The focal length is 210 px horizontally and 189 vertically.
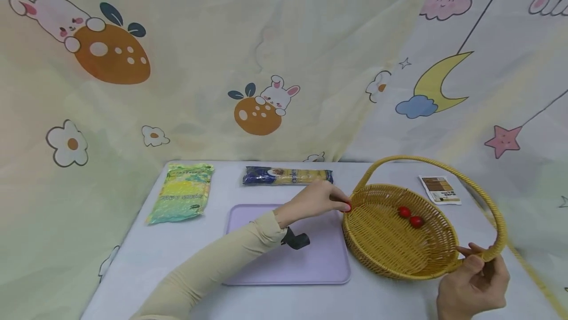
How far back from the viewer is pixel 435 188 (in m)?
0.65

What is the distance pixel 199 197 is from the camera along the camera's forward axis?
0.59 m

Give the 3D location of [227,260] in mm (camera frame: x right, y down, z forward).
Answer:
(-95, 194, 360)

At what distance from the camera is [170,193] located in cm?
58.7

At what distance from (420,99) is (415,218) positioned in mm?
355

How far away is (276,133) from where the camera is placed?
0.61 metres

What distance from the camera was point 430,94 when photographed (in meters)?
0.54

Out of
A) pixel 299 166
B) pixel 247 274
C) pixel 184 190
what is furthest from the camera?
pixel 299 166

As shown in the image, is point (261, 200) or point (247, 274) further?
point (261, 200)

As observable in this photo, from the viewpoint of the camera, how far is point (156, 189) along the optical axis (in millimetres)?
619

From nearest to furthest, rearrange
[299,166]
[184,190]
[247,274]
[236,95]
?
[247,274]
[236,95]
[184,190]
[299,166]

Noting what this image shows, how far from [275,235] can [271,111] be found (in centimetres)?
33.5

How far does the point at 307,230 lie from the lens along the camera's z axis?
0.54 metres

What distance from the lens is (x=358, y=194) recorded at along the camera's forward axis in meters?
0.59

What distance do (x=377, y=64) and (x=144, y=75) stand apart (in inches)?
21.01

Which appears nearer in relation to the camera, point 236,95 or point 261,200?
point 236,95

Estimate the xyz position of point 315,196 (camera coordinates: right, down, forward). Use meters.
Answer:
(0.065, 0.080, 0.411)

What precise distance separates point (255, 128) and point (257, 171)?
0.507ft

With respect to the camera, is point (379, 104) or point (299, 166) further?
point (299, 166)

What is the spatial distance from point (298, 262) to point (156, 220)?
37.9 cm

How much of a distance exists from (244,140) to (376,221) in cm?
46.1

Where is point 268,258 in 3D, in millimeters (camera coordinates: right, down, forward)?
(-33, 256, 481)

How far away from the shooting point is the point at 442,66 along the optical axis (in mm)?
488
